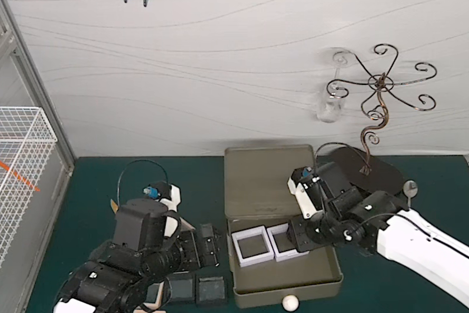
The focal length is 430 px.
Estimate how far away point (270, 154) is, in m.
0.964
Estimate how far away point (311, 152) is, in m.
0.963
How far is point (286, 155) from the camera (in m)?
0.956
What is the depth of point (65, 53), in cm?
100.6
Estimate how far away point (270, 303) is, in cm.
78.5
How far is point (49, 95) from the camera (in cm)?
109.2
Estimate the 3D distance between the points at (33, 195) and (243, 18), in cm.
56.9
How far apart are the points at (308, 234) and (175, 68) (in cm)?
56.3
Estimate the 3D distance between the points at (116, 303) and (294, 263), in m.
0.415
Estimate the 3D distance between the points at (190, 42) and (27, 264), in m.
0.666
